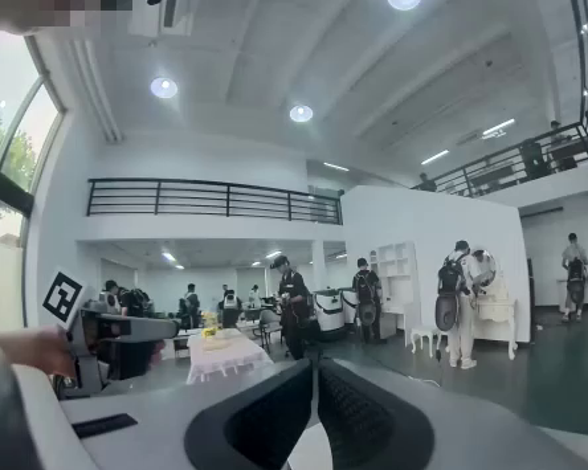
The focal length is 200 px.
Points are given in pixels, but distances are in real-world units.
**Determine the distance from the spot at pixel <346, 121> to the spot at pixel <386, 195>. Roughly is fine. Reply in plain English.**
~3.1m

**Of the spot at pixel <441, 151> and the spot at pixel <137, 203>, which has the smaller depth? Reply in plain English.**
I'd say the spot at pixel <137, 203>.

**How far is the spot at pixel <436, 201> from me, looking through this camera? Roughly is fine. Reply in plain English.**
Roughly 3.0m.

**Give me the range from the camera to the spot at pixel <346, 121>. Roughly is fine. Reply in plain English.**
5.6m.

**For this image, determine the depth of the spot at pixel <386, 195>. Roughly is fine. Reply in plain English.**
The camera is 4.0m from the spot at pixel <386, 195>.

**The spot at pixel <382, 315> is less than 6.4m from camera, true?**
yes

